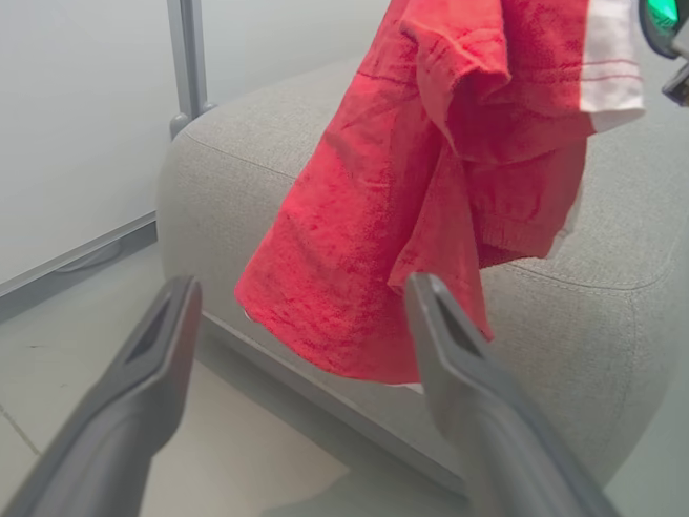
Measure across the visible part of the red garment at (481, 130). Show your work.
True size ≈ 9.9 cm
Opposite edges: (360, 67), (579, 181)
Size in pixels = √((579 - 360)² + (181 - 67)²) = 247 px
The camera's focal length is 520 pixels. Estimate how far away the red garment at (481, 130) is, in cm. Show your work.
Depth = focal length × true size / size in pixels = 520 × 9.9 / 247 = 20.8 cm
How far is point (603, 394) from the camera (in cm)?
37.0
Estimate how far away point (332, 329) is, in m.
0.239
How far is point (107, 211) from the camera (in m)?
0.875
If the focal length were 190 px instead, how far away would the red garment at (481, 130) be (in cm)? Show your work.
Depth = focal length × true size / size in pixels = 190 × 9.9 / 247 = 7.6 cm
